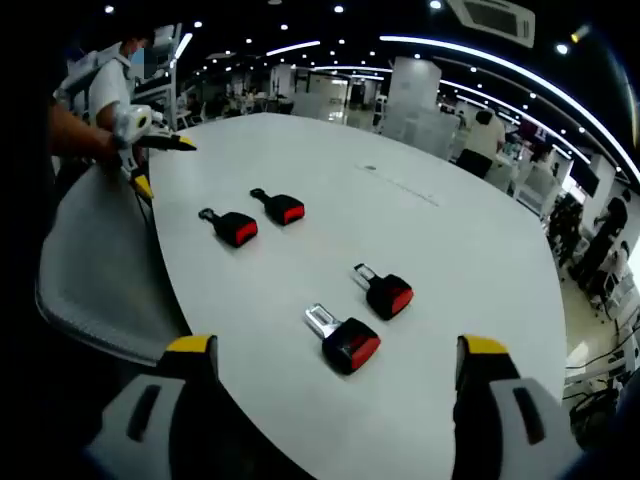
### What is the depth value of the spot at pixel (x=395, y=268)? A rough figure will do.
Somewhere near 13 in.

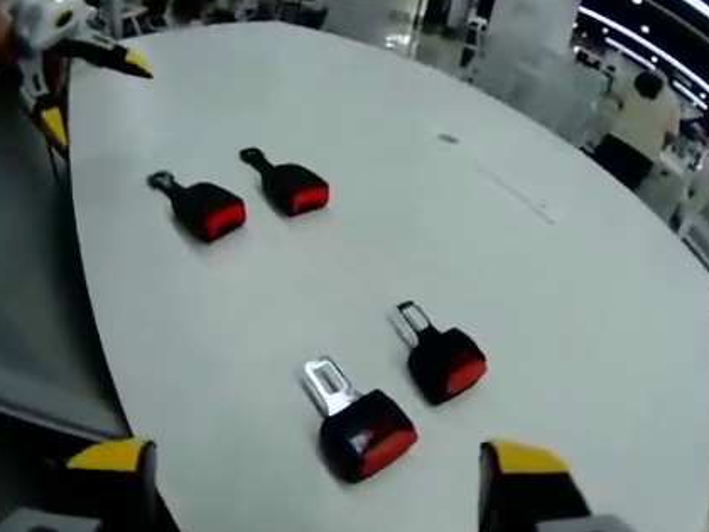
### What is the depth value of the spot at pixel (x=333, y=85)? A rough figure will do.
Somewhere near 30 in.

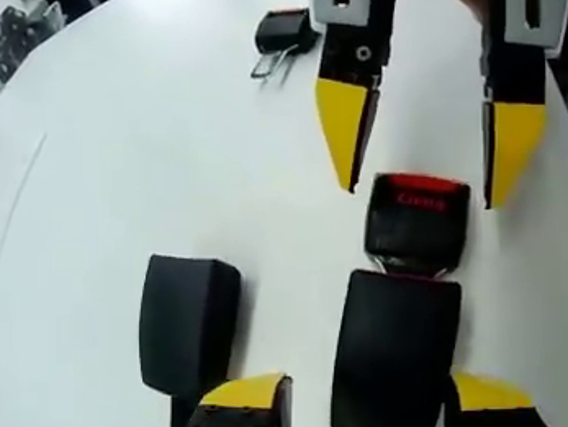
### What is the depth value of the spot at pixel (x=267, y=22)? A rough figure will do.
Somewhere near 11 in.

